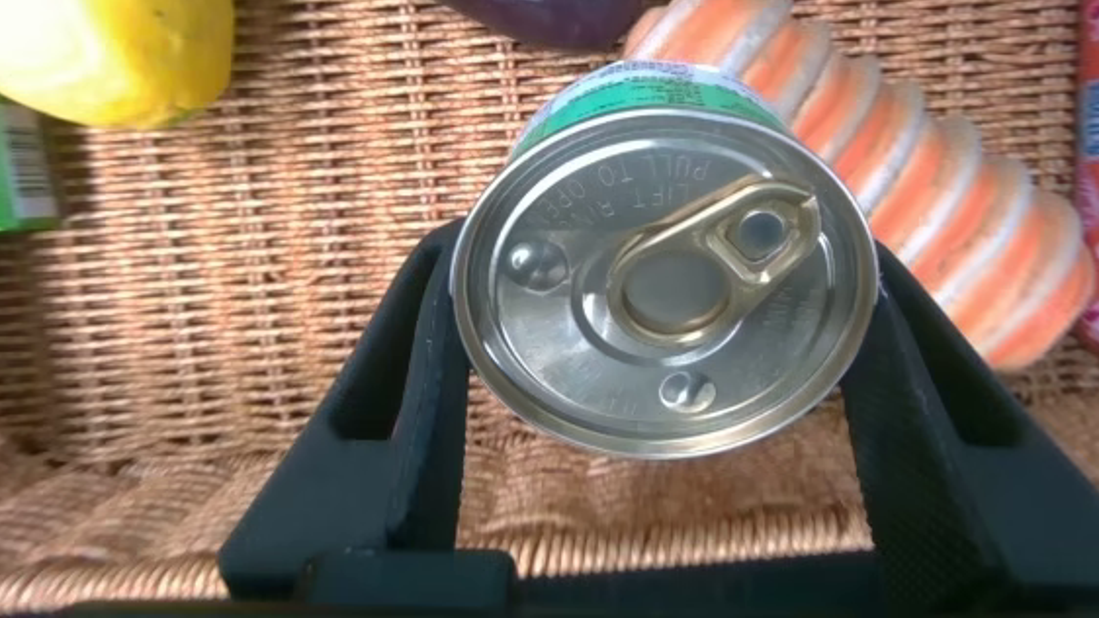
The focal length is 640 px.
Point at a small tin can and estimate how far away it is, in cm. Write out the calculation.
Location: (665, 278)
Endpoints: (520, 416), (795, 140)
Span in the image = sqrt((795 - 520)^2 + (416 - 140)^2) = 390 px
Real span: about 6.6 cm
Distance = focal length * real span / span in the image = 640 * 6.6 / 390 = 10.8 cm
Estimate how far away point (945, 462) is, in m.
0.082
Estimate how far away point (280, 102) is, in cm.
19.5
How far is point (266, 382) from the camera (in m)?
0.210
